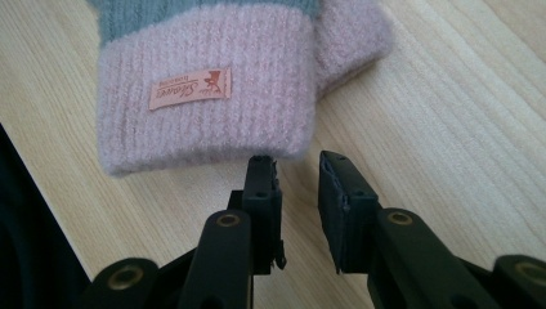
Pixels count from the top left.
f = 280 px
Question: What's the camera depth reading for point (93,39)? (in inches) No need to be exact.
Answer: Point (93,39) sits 5 inches from the camera.

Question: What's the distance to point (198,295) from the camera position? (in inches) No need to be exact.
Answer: The scene depth at point (198,295) is 2 inches.

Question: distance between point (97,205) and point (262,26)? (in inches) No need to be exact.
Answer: Straight-line distance, point (97,205) to point (262,26): 4 inches.

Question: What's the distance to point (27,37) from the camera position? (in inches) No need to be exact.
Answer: The camera is separated from point (27,37) by 6 inches.

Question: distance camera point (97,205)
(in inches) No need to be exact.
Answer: The scene depth at point (97,205) is 5 inches.

